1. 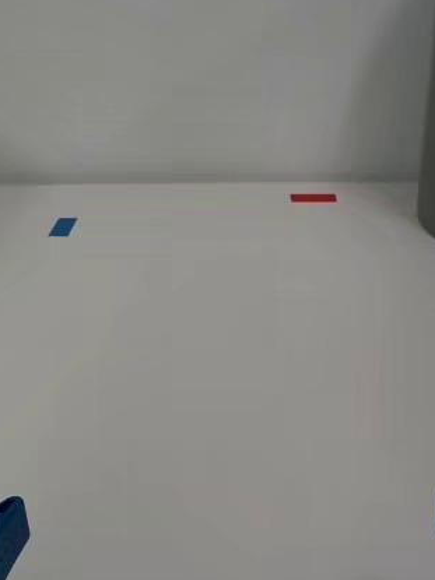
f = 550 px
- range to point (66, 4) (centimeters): 53.4
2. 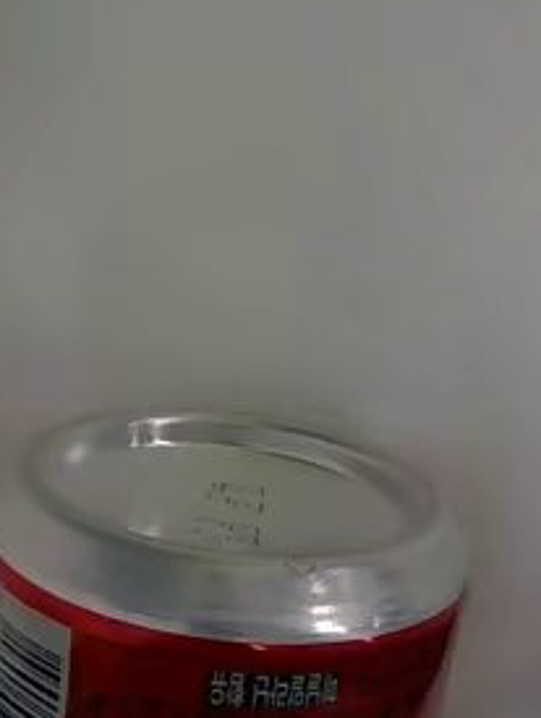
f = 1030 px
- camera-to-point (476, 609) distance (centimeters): 14.1
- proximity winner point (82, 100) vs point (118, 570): point (118, 570)
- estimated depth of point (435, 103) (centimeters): 12.8
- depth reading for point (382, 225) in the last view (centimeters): 13.2
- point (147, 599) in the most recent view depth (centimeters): 8.7
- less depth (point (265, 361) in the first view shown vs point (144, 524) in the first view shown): point (144, 524) in the first view shown
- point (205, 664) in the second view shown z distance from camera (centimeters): 8.8
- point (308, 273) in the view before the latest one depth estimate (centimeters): 45.4
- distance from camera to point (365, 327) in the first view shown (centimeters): 39.0
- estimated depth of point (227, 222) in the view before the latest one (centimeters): 53.4
